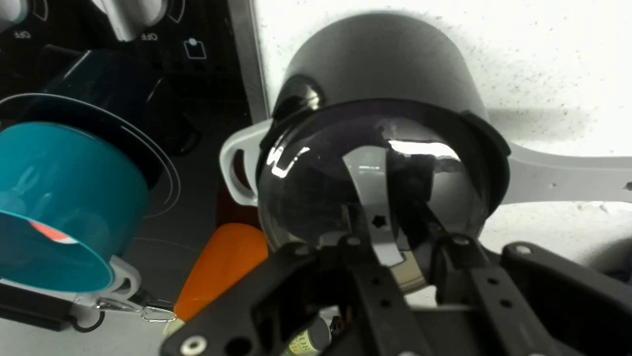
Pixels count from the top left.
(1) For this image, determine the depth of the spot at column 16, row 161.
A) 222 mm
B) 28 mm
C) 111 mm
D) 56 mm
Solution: A
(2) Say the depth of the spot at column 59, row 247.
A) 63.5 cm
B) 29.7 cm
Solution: B
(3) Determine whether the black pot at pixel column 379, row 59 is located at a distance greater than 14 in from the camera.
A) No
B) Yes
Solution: A
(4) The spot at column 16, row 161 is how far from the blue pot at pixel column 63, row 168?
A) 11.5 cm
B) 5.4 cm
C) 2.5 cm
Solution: C
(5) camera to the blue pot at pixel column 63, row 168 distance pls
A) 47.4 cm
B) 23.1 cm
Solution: B
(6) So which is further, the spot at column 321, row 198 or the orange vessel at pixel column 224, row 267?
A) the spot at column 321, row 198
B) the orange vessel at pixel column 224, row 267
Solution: B
